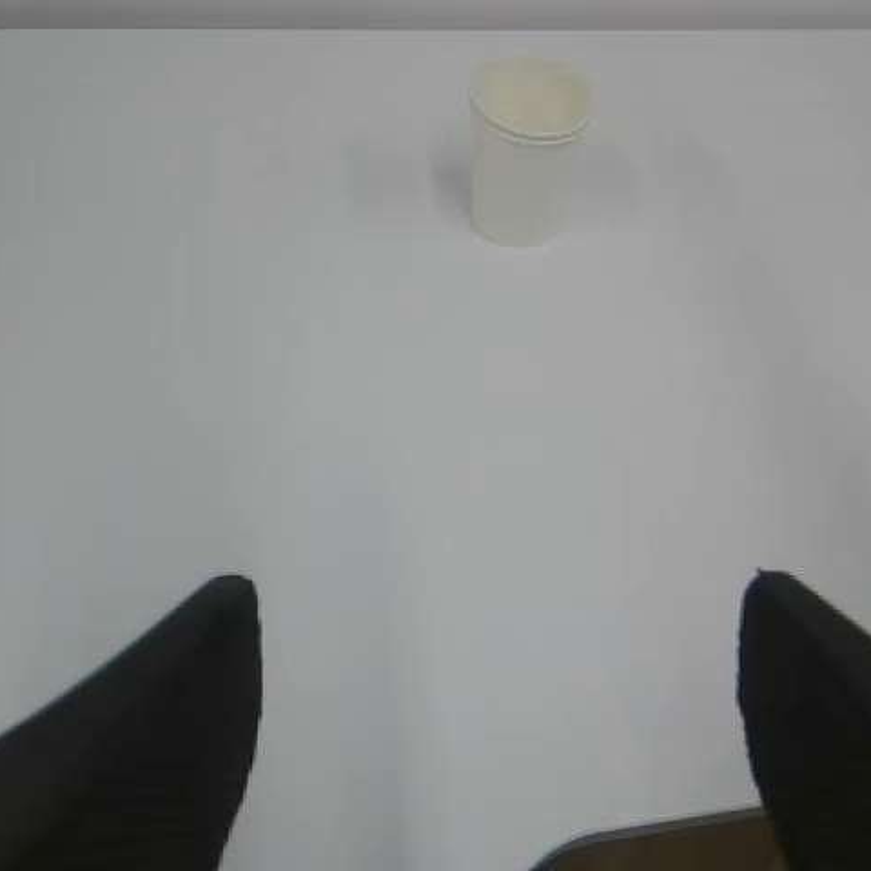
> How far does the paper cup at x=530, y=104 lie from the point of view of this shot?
51.4 centimeters
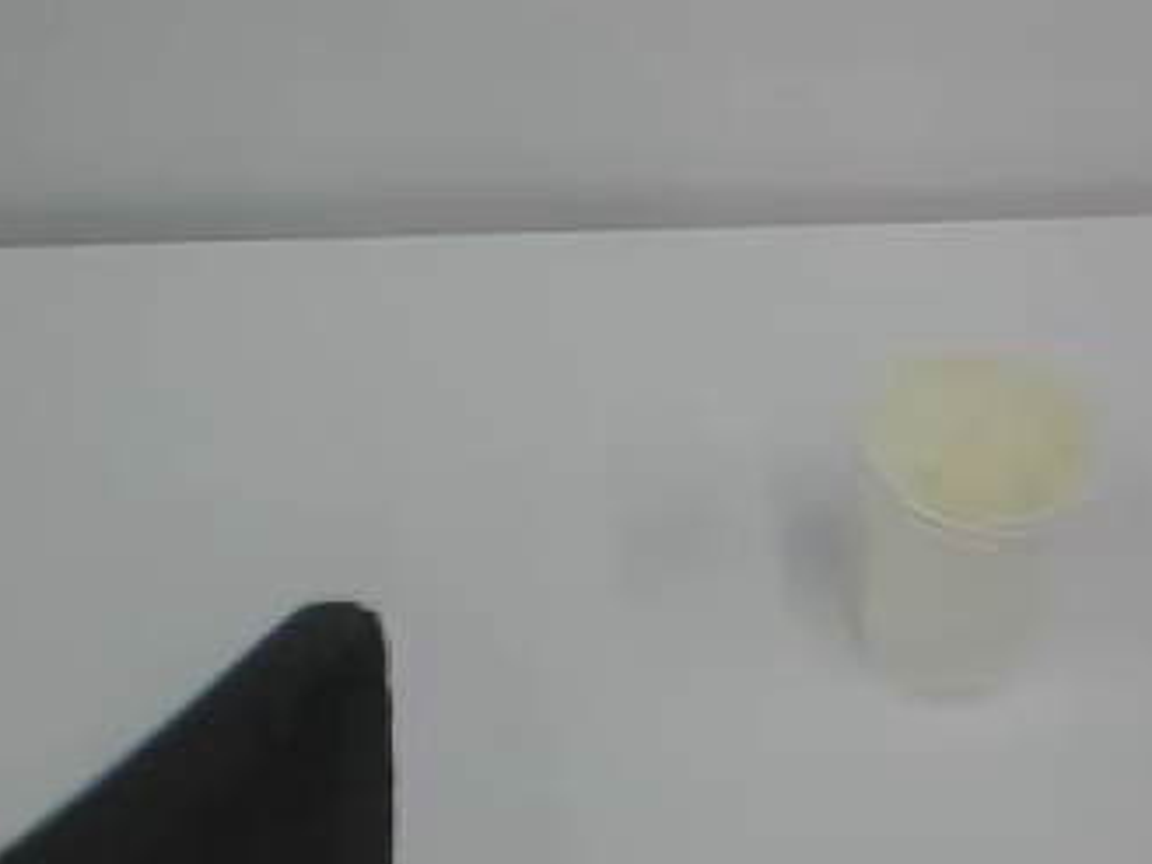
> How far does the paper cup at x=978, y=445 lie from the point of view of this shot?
50.9 centimeters
